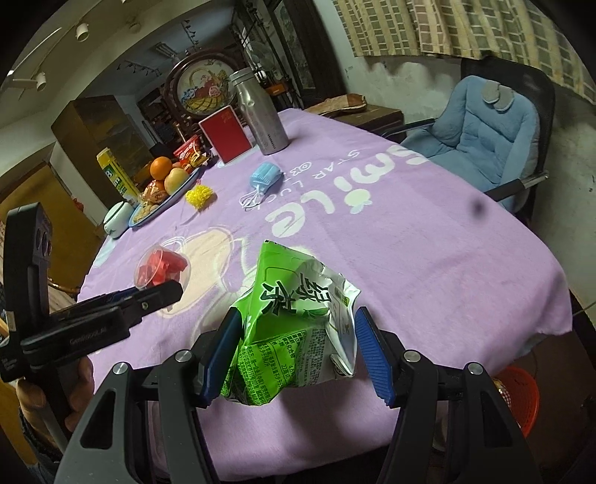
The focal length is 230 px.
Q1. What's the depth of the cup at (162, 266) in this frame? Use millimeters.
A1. 170

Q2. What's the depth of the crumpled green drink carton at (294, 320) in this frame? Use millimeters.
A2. 95

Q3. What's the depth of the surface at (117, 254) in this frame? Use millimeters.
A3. 515

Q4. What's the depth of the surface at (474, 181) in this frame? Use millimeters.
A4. 552

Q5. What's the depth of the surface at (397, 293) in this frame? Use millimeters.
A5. 167

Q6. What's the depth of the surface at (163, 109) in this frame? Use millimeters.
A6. 3476

